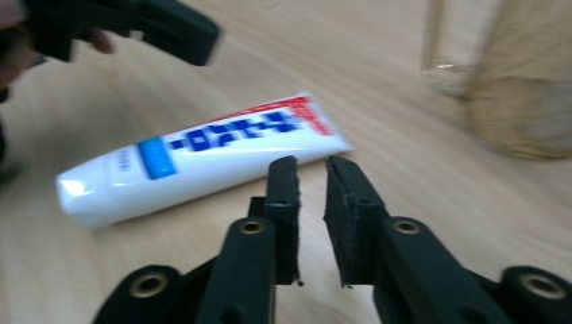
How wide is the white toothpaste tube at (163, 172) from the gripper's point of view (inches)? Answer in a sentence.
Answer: In reality, the white toothpaste tube at (163, 172) is 1.5 in wide.
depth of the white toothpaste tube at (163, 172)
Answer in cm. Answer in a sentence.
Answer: The camera is separated from the white toothpaste tube at (163, 172) by 15.5 cm.
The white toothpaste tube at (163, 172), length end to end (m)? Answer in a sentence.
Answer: Taking its longest dimension, the white toothpaste tube at (163, 172) measures about 0.155 m.
